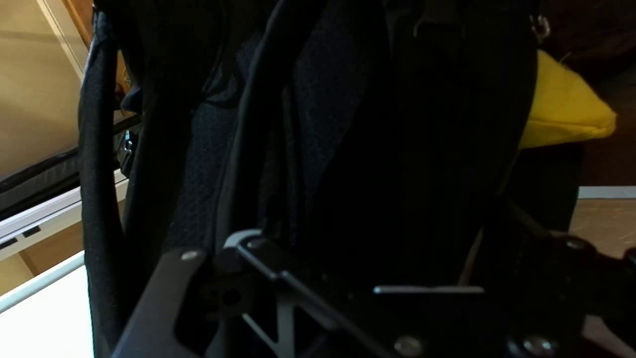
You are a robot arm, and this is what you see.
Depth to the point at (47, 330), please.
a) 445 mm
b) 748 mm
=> a) 445 mm
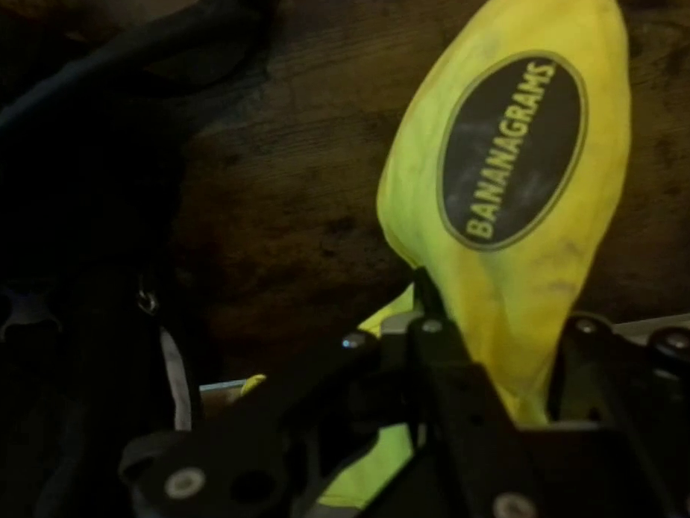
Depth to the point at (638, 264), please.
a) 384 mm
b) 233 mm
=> a) 384 mm
